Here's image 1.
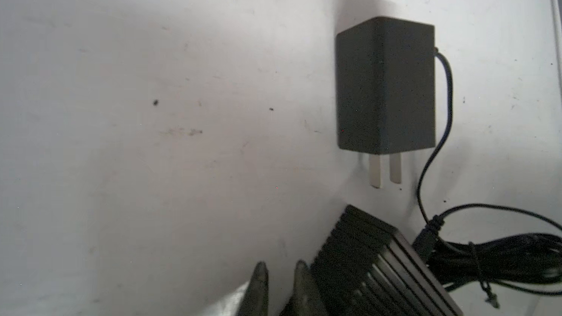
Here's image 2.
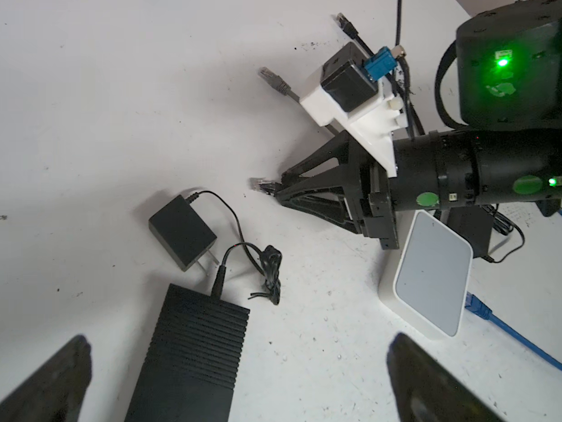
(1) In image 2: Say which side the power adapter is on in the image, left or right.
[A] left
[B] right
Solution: [A] left
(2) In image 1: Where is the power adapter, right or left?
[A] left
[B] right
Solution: [B] right
